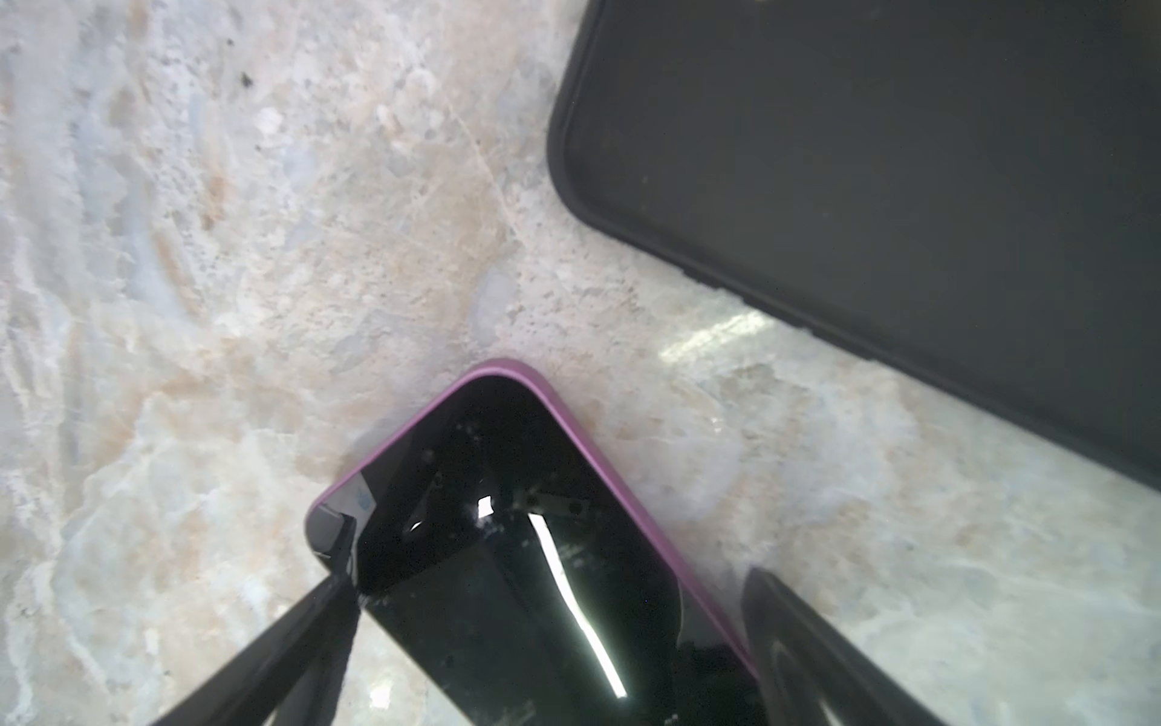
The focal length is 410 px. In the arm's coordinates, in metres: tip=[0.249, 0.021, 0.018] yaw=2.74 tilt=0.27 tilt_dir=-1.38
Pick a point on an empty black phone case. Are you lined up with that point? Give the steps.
Empty black phone case: at (880, 219)
Where the gripper would land: (546, 592)
Error right in the picture ~ 0.059 m
Error up in the picture ~ 0.077 m
Picture right, in the arm's axes = (cos(yaw), sin(yaw)) = (cos(2.74), sin(2.74)) = (-0.920, 0.391)
Picture up, in the arm's axes = (-sin(yaw), cos(yaw)) = (-0.391, -0.920)
Move = error right * picture right + error up * picture up = 0.059 * (-0.920, 0.391) + 0.077 * (-0.391, -0.920) = (-0.084, -0.048) m
Target = tip + move = (0.249, 0.021) + (-0.084, -0.048) = (0.165, -0.027) m
Distance to move = sqrt((-0.084)**2 + (-0.048)**2) = 0.097 m
Lined up (within 0.02 m)? 0.097 >= 0.02, so no
